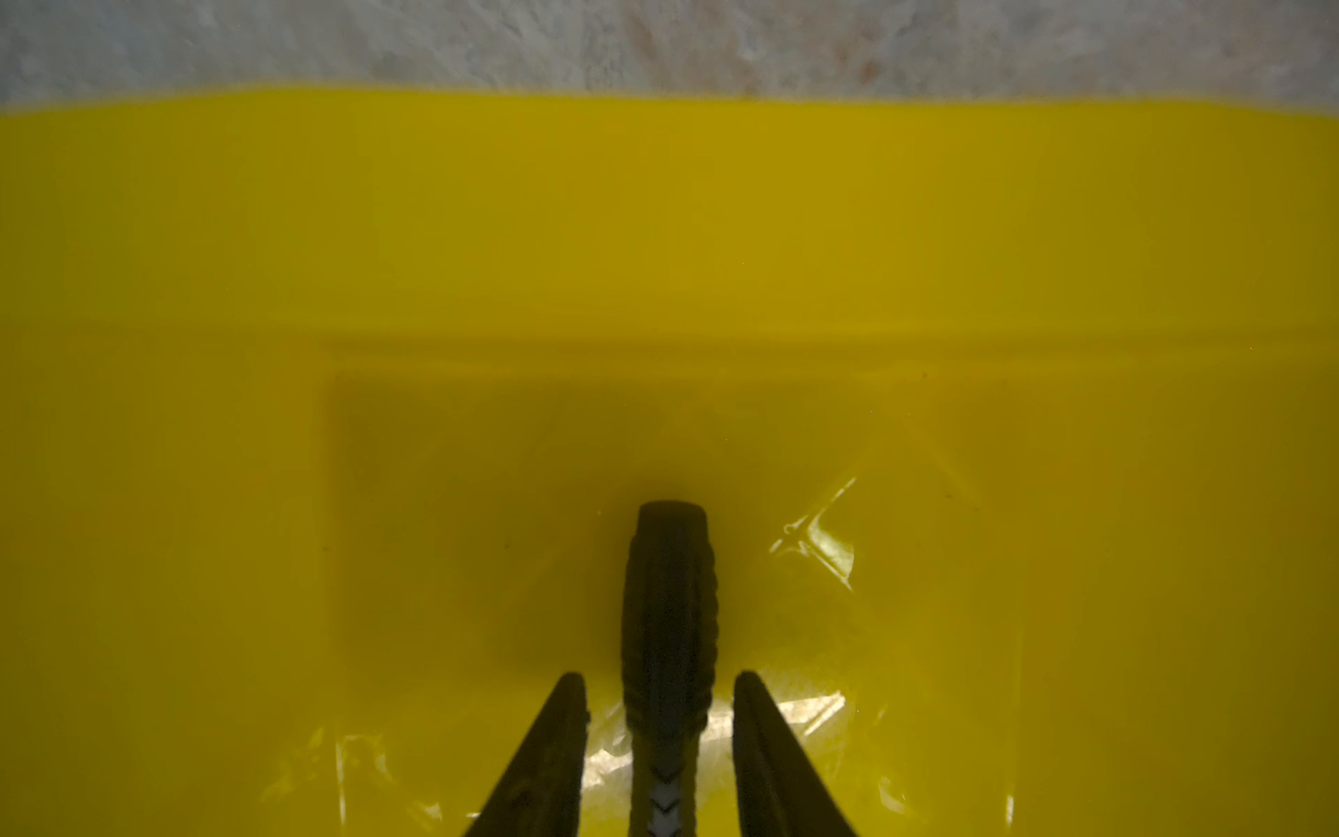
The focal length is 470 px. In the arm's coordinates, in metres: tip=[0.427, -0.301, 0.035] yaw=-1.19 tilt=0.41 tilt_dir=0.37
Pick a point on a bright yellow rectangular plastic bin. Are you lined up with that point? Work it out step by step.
Bright yellow rectangular plastic bin: at (383, 390)
Going straight down, the gripper lands at: (656, 697)
Error right in the picture: about -0.057 m
Error up in the picture: about 0.057 m
Picture right, in the arm's axes = (cos(yaw), sin(yaw)) = (cos(-1.19), sin(-1.19)) = (0.372, -0.928)
Picture up, in the arm's axes = (-sin(yaw), cos(yaw)) = (0.928, 0.372)
Move = error right * picture right + error up * picture up = -0.057 * (0.372, -0.928) + 0.057 * (0.928, 0.372) = (0.032, 0.074) m
Goal = tip + move = (0.427, -0.301) + (0.032, 0.074) = (0.459, -0.227) m
Distance to move = sqrt(0.032^2 + 0.074^2) = 0.081 m
Lined up (within 0.02 m)? 0.081 >= 0.02, so no
